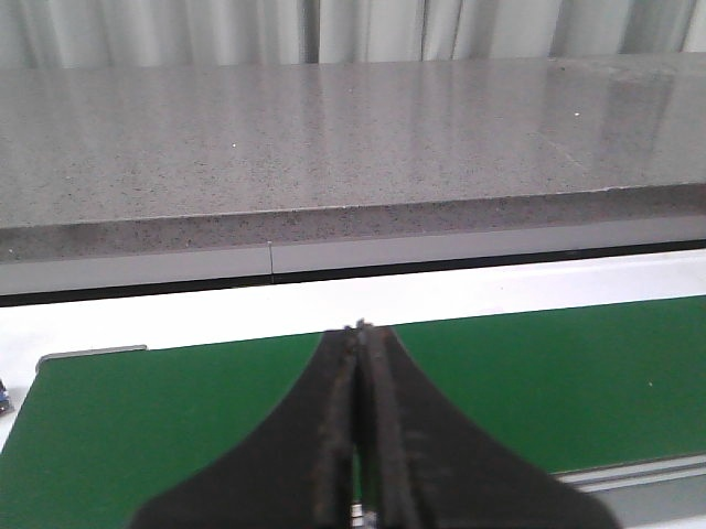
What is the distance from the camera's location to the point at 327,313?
22.29 inches

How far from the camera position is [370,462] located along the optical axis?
0.10 m

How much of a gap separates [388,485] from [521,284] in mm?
570

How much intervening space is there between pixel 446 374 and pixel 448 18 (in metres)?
0.89

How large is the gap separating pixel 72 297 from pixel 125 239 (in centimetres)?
9.9

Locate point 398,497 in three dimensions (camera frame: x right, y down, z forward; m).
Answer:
(0.006, 0.033, 0.069)

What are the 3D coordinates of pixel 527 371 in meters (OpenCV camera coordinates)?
(0.128, 0.097, 0.399)

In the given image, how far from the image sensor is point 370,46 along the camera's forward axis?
1092 millimetres

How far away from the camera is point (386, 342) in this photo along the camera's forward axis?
111mm

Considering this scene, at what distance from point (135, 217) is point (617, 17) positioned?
1087 millimetres

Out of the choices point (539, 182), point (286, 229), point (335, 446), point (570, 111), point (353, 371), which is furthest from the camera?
point (570, 111)

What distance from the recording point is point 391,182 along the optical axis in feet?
2.03

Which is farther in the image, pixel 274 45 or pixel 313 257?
pixel 274 45

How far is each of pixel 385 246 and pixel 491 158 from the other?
190mm

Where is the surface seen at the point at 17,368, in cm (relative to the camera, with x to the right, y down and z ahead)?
(-30.5, 11.6, 49.3)

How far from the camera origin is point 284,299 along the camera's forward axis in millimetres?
586

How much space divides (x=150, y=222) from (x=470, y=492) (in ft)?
1.74

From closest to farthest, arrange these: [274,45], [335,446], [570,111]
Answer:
[335,446] < [570,111] < [274,45]

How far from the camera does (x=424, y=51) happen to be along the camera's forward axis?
112.8cm

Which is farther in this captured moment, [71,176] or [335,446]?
[71,176]

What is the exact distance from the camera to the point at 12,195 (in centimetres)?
57.9

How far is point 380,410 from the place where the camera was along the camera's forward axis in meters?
0.09

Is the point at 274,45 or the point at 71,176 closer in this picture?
the point at 71,176
